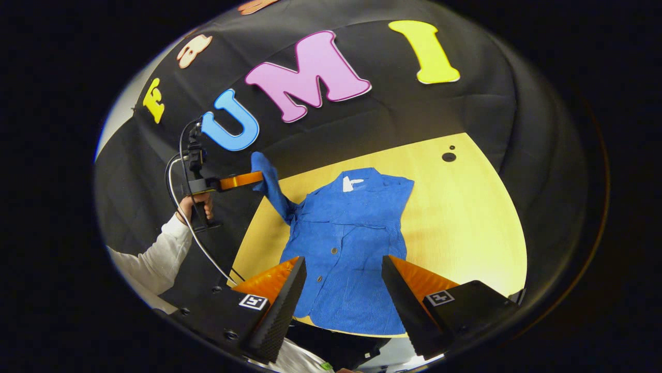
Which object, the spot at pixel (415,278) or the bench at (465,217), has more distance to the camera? The bench at (465,217)
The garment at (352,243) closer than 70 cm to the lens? Yes
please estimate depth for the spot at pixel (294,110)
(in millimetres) 520 mm
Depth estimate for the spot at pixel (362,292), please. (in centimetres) 32.7 cm
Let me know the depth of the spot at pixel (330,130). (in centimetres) 60.7 cm
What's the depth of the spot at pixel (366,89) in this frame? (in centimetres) 42.4 cm
